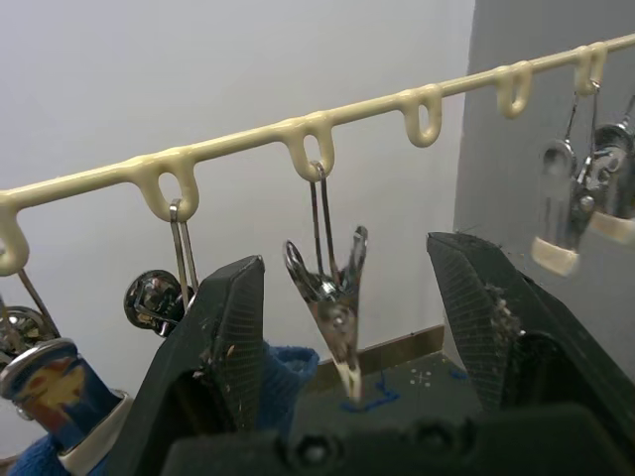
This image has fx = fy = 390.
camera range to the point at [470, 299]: 0.079 m
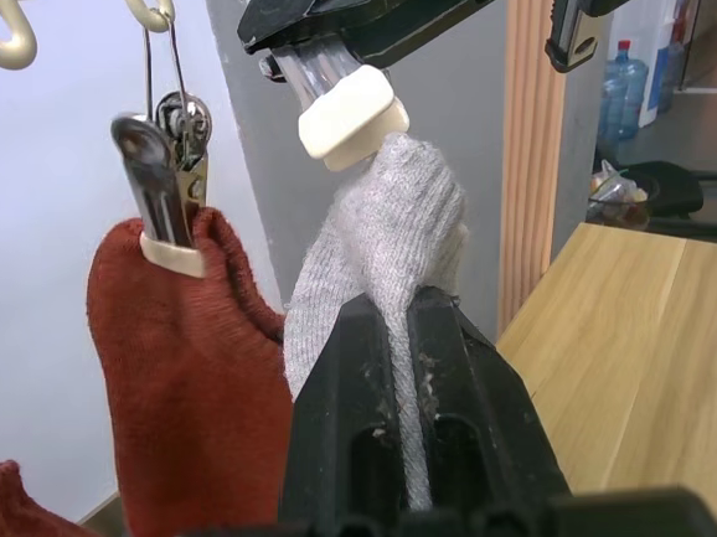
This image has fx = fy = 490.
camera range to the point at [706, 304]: 0.394 m
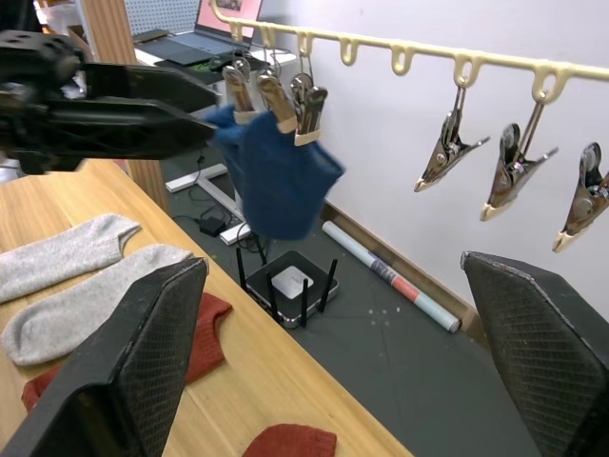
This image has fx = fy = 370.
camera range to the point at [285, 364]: 0.342 m
